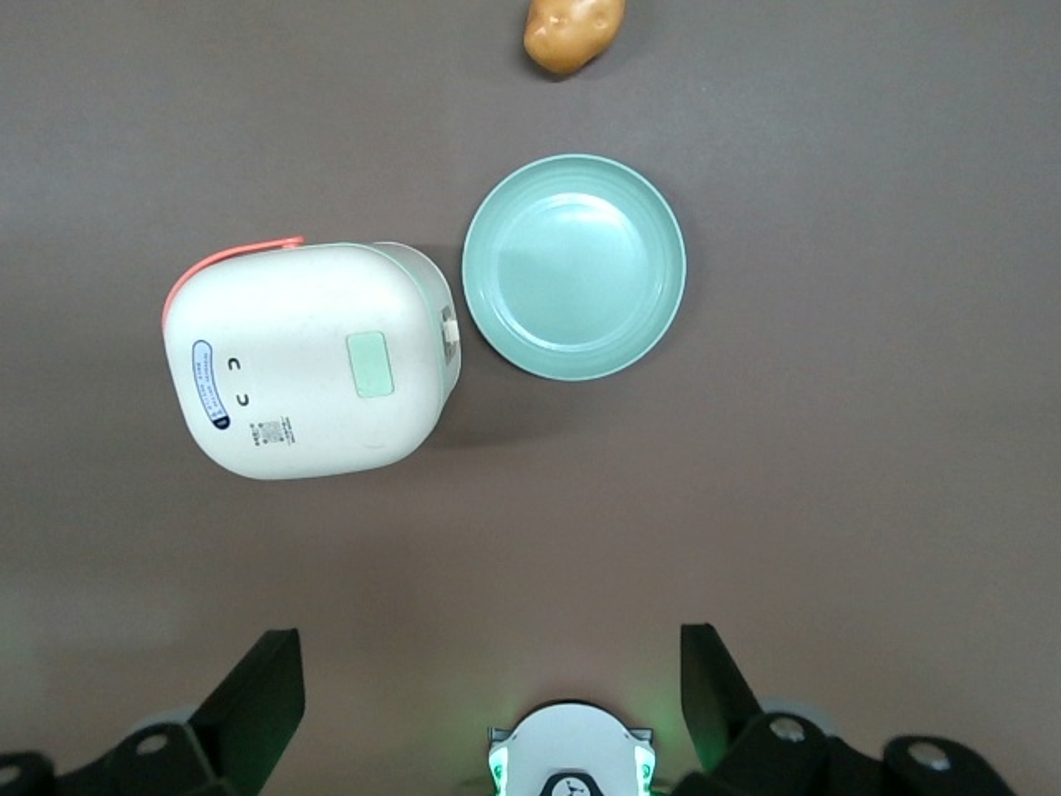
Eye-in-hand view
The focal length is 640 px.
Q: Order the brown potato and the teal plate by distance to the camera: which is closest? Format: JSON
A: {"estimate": "brown potato"}
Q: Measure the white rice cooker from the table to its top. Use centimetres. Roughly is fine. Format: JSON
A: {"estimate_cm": 19}
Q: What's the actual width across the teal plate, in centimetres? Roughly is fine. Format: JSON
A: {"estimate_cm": 20}
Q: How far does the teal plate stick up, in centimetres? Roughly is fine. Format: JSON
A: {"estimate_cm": 2}
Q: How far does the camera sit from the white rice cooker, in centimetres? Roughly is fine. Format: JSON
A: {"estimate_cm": 43}
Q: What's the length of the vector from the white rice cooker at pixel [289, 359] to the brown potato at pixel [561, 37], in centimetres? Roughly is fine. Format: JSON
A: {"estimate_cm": 32}
